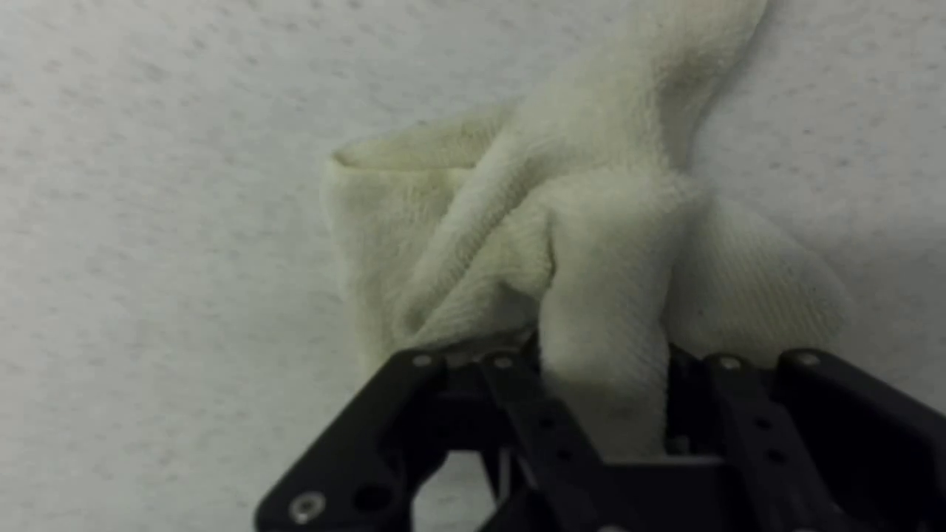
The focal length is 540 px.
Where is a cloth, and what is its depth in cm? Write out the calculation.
Position in the image: (523, 215)
Opposite edges: (348, 310), (736, 202)
Span in pixels = √((736 − 348)² + (310 − 202)²) = 403 px
Real span ≈ 11.0 cm
Distance = focal length × real span / span in pixels = 540 × 11.0 / 403 = 14.7 cm
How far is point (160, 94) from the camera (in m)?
0.143
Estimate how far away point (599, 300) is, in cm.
12.8
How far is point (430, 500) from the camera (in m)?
0.102
